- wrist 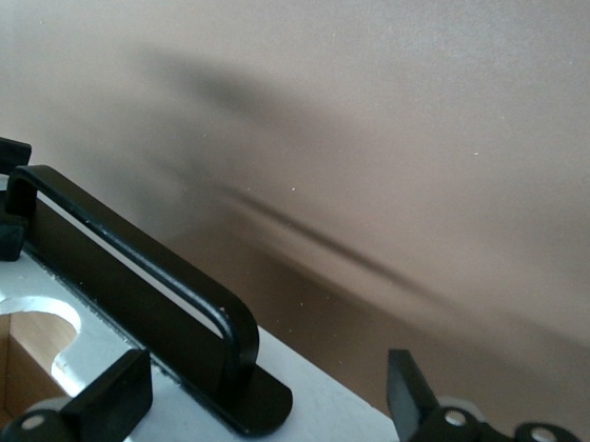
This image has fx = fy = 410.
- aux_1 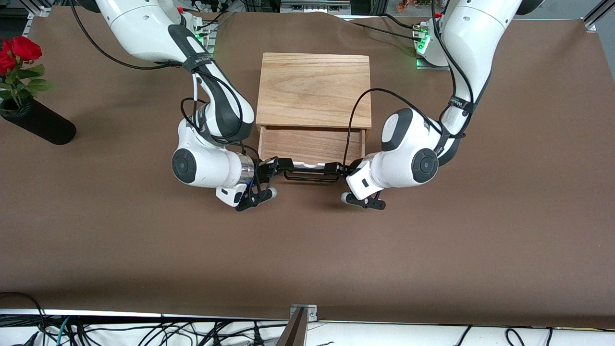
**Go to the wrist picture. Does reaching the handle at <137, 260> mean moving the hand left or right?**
left

